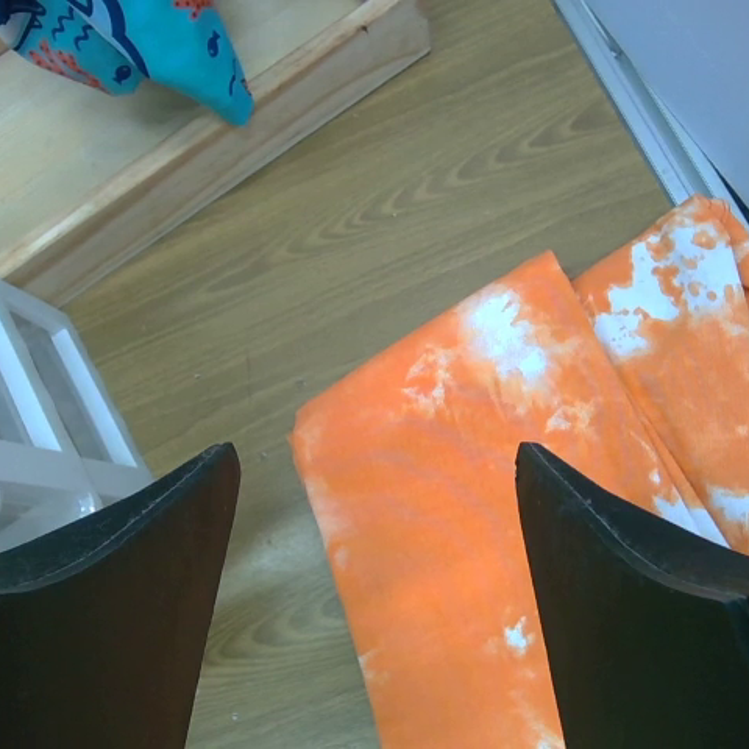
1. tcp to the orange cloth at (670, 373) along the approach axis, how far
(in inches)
4.3 inches
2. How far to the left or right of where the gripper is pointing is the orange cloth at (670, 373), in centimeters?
right: 13.8 centimeters
